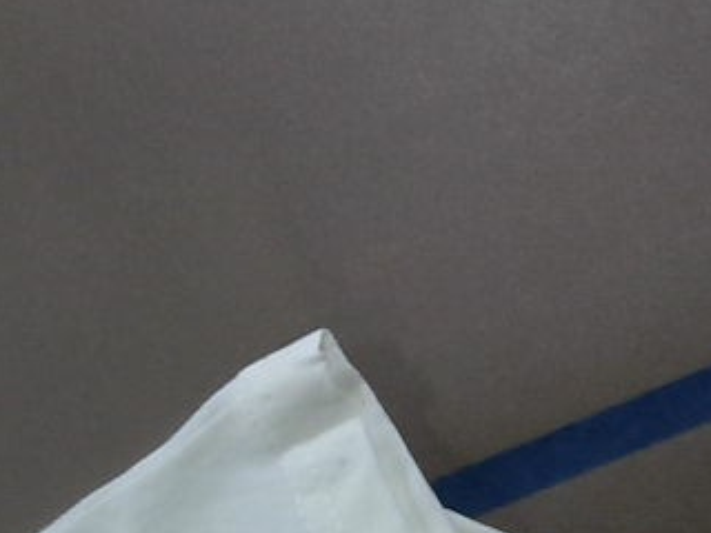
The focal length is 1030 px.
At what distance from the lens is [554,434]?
20.4 cm

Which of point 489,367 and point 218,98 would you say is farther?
point 218,98

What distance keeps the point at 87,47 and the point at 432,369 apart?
0.368 feet

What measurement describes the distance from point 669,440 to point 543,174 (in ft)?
0.199

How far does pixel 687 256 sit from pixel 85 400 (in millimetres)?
131

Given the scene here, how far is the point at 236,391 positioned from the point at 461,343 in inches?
1.89

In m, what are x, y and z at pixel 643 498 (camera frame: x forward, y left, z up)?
(0.198, -0.056, -0.045)

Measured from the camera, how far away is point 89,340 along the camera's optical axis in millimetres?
229

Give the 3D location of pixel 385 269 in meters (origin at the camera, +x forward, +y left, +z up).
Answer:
(0.218, -0.006, -0.001)

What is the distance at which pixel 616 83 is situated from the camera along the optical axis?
217 millimetres

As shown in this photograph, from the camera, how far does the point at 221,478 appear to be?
0.695ft

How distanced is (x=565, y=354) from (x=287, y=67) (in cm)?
8.9

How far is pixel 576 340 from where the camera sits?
0.207 m

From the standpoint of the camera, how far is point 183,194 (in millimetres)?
232

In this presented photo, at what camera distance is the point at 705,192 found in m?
0.208

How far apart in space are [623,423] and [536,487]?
0.070ft

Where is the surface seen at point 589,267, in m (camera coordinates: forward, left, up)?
(0.209, -0.048, 0.000)

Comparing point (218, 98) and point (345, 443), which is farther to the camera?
point (218, 98)

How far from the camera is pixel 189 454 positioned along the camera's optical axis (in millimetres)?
215

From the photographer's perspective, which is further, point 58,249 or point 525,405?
point 58,249

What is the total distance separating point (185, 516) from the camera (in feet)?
0.694
